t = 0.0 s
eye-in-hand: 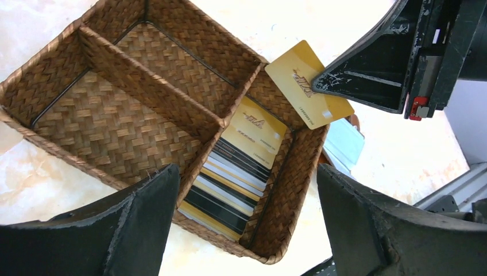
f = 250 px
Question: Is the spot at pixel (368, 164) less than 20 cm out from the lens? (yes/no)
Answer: no

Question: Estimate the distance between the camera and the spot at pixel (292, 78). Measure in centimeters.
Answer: 24.0

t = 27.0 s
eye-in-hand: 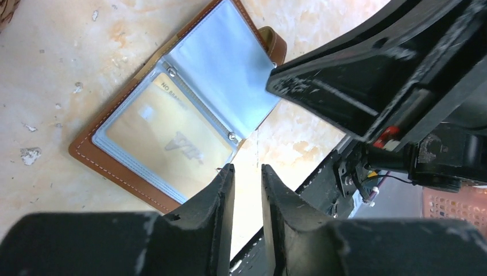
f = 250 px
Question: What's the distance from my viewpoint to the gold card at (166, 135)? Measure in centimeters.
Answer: 16.8

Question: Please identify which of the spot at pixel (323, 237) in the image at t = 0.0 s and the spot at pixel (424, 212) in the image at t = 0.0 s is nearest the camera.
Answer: spot at pixel (424, 212) in the image at t = 0.0 s

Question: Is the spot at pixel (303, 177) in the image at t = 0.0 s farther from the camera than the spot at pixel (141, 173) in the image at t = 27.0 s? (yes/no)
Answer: yes

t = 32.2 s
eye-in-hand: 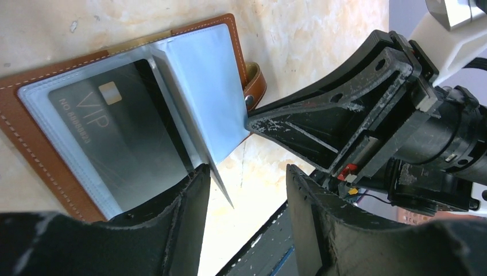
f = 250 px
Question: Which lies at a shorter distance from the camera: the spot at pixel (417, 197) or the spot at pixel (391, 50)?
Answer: spot at pixel (391, 50)

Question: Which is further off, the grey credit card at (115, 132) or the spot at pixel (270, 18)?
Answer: spot at pixel (270, 18)

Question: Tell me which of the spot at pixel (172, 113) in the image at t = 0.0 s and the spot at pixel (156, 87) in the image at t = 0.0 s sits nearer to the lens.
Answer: spot at pixel (156, 87) in the image at t = 0.0 s

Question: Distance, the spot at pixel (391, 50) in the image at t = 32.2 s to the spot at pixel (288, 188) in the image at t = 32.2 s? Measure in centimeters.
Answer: 10.3

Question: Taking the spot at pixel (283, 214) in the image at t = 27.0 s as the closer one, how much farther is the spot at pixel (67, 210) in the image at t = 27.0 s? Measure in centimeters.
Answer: 6.7

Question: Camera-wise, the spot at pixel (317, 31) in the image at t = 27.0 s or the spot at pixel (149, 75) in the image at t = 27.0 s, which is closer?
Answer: spot at pixel (149, 75) in the image at t = 27.0 s

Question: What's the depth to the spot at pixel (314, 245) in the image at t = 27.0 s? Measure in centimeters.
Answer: 4.4

